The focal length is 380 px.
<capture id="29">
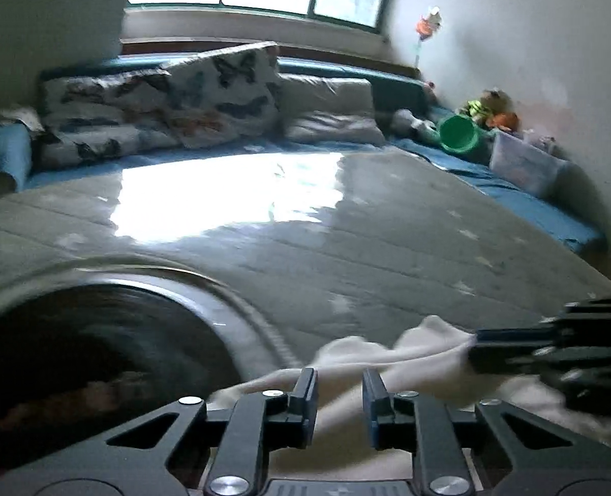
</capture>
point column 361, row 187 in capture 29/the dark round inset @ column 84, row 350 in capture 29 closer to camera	The dark round inset @ column 84, row 350 in capture 29
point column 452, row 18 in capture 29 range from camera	7.1 feet
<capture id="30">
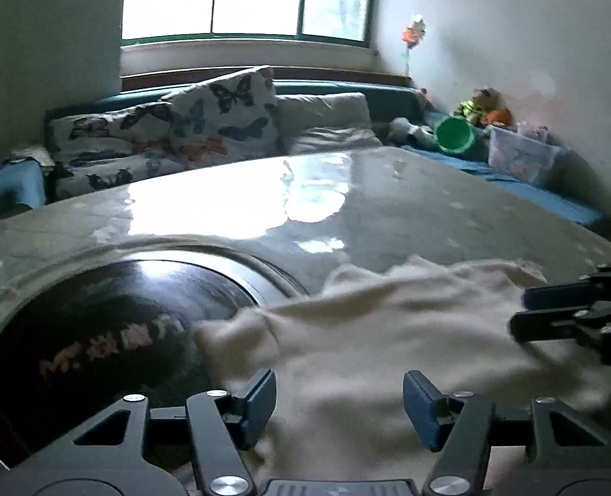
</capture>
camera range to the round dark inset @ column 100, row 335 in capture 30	0.8 feet
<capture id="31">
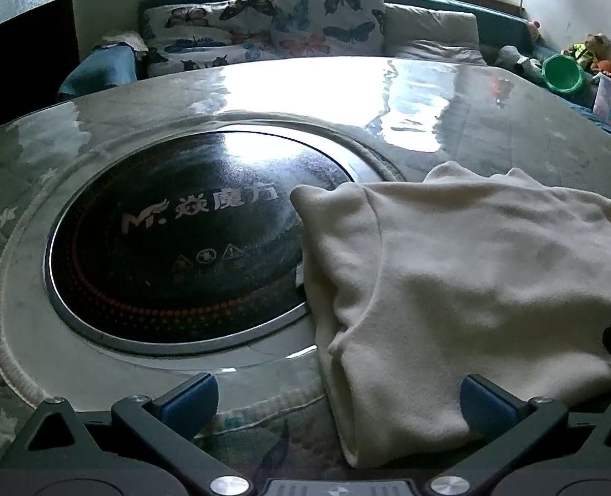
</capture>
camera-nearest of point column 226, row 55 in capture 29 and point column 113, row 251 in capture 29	Point column 113, row 251 in capture 29
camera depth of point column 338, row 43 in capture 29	8.7 feet
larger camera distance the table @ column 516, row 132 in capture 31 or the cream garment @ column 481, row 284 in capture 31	The table
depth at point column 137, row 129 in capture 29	4.8 feet
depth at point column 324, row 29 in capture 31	5.3 feet
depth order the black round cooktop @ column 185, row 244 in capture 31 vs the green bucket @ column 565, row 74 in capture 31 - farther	The green bucket
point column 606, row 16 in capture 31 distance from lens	4.5 feet
